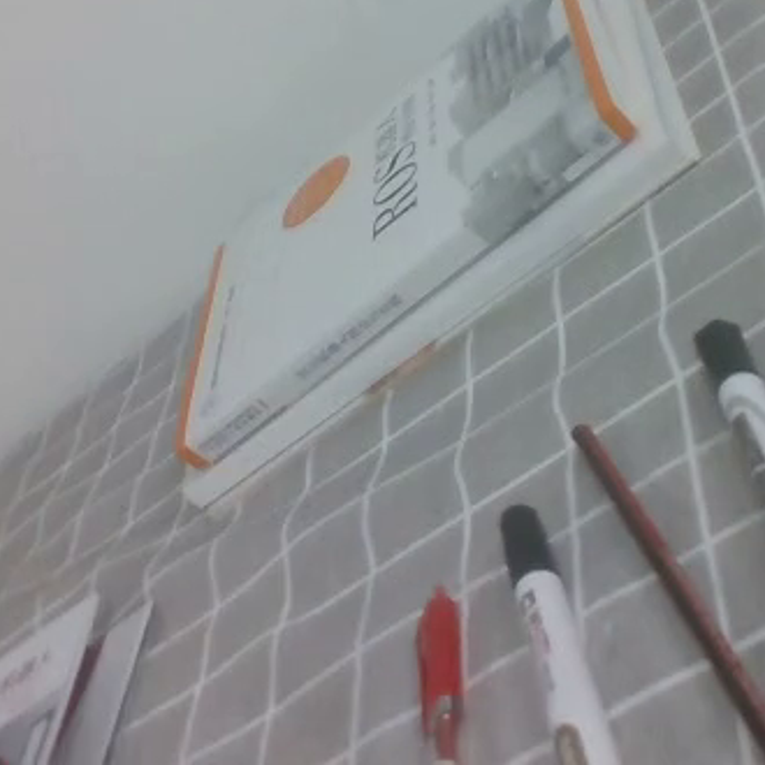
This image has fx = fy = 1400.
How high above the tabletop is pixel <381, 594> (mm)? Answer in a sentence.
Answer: It's 0mm up.
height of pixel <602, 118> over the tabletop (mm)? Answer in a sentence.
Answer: It's 34mm up.
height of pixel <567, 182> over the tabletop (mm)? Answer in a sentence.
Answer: Its height is 22mm.
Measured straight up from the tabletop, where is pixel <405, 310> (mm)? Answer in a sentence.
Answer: Its height is 19mm.
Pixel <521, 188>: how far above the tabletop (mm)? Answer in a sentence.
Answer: Its height is 32mm.
